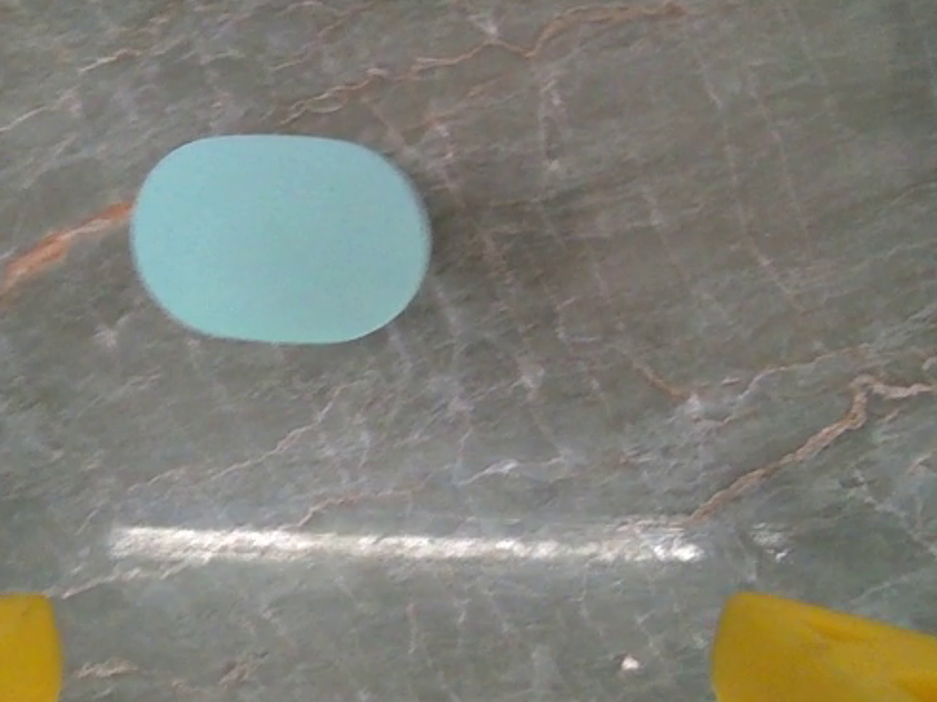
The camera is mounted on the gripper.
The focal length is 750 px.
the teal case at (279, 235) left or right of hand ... Left.
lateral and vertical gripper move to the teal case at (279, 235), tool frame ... Left 21 millimetres and up 29 millimetres.
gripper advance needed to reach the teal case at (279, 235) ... 71 millimetres.
